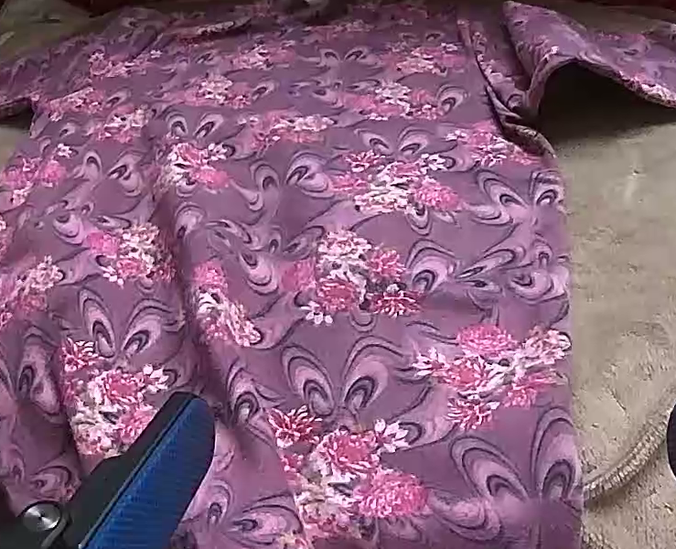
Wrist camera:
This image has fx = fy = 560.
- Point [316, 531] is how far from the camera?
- 20.6 centimetres
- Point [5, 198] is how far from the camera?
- 37.6 centimetres
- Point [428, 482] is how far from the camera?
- 21.0 centimetres
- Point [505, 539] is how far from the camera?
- 18.8 centimetres
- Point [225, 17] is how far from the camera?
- 53.9 centimetres
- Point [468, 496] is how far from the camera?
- 20.2 centimetres
